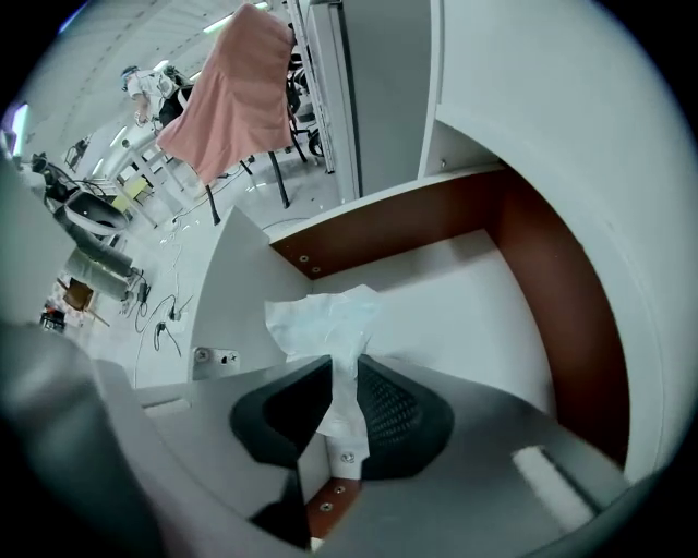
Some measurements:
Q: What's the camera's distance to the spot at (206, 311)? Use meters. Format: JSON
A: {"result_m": 0.098}
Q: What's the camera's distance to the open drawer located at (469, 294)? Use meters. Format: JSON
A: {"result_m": 0.177}
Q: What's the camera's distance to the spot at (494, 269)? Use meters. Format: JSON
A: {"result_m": 0.175}
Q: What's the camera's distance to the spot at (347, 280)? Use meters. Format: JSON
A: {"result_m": 0.238}
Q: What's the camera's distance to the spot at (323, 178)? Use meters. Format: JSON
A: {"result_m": 0.938}
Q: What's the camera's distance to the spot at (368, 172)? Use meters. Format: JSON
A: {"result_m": 0.459}
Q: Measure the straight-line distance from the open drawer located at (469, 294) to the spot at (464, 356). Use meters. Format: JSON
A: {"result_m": 0.075}
